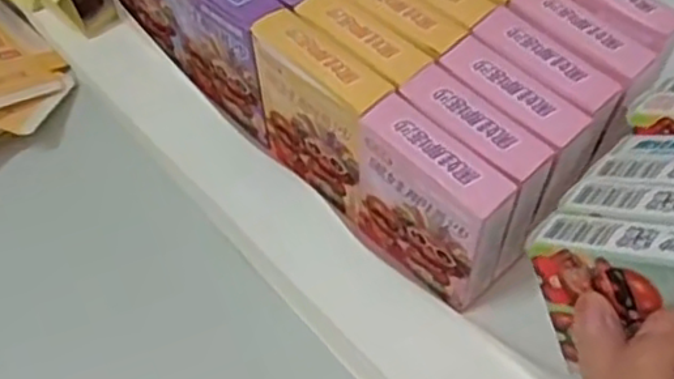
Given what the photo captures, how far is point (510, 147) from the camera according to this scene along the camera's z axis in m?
0.31

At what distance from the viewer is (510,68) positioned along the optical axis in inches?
13.20

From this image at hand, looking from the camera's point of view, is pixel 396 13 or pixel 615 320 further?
pixel 396 13

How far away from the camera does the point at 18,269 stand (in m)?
0.52

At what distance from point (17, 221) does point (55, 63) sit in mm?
106

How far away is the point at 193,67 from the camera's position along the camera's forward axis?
0.43 metres

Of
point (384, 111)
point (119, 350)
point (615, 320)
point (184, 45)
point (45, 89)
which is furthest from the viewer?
point (119, 350)

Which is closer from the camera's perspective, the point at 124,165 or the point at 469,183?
the point at 469,183

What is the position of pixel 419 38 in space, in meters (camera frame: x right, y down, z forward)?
(0.036, -0.065, 0.345)

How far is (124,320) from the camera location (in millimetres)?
545

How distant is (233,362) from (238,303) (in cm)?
4.1

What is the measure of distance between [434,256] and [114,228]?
10.93 inches

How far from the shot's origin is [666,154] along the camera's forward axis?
0.30 m

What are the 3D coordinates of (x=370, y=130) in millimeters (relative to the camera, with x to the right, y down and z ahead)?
(13, -24, 319)

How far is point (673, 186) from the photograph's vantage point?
0.926 feet

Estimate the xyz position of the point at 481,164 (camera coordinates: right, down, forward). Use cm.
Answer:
(5.5, -1.0, 30.7)

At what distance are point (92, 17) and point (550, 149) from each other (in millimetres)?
290

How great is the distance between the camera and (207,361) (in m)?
0.56

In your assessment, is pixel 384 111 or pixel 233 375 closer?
pixel 384 111

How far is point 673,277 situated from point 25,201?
0.41 metres

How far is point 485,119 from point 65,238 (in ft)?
1.06

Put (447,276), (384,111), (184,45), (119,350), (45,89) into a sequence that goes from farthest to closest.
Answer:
(119,350)
(45,89)
(184,45)
(447,276)
(384,111)

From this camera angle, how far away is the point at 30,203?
52.1cm
